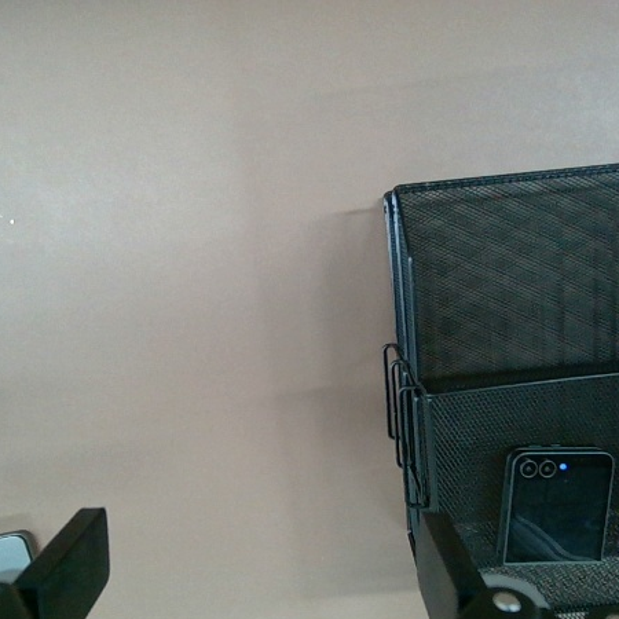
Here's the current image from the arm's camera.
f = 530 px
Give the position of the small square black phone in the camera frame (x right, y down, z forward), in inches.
(7.0, 4.8, 14.6)
